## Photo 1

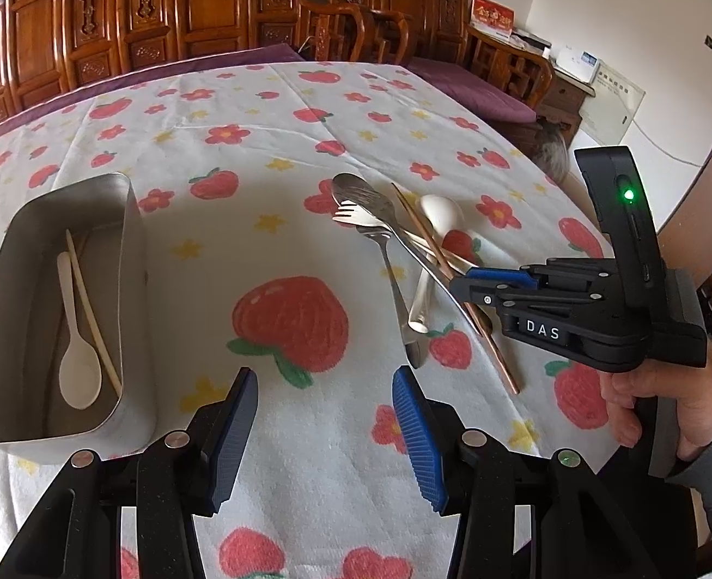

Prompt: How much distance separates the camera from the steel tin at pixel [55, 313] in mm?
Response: 181

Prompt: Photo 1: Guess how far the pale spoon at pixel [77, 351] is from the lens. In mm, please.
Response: 162

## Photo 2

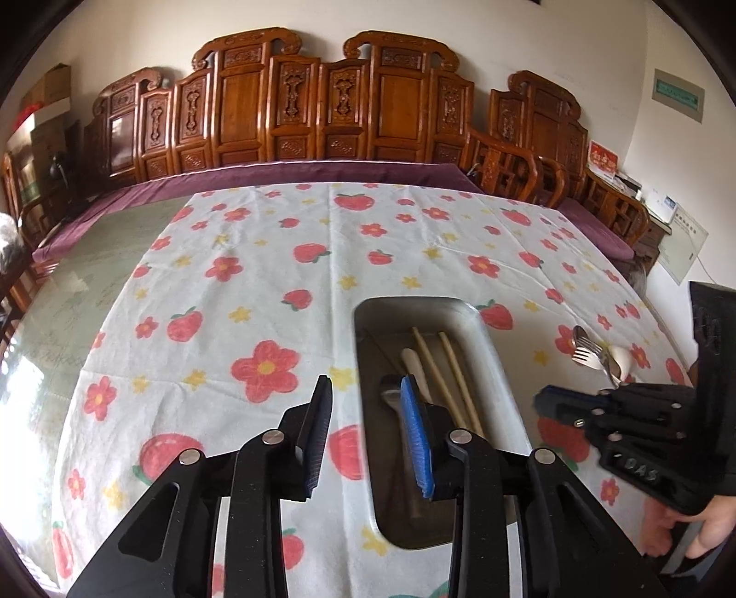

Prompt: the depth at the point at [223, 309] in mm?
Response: 306

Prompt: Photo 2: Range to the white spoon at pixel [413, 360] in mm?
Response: 266

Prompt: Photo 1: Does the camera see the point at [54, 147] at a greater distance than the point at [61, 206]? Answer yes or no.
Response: yes

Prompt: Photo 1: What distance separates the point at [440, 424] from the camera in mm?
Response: 88

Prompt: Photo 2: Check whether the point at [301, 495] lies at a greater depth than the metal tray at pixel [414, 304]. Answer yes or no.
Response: no

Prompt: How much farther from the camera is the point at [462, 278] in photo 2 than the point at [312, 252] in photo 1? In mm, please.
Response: 119

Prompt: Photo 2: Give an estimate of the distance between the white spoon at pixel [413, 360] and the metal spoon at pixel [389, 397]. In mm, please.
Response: 42

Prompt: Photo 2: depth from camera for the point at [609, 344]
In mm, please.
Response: 318

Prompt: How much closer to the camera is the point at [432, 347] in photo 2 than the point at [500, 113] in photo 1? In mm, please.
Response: 644

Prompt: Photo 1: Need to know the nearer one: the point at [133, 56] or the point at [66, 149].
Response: point at [66, 149]

